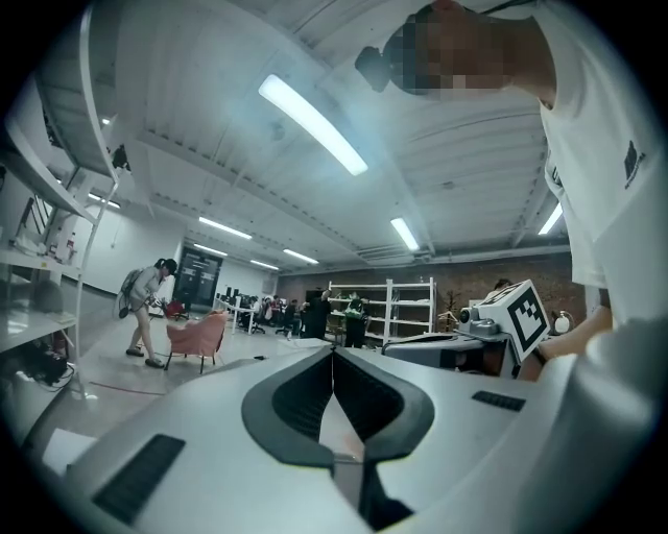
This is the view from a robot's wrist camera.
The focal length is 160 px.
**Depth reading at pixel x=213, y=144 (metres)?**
Roughly 1.49 metres

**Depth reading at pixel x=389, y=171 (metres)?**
Roughly 1.60 metres

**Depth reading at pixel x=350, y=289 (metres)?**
Roughly 4.89 metres

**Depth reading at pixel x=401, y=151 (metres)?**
Roughly 1.52 metres

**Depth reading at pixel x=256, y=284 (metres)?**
Roughly 5.01 metres

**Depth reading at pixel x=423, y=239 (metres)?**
Roughly 3.32 metres

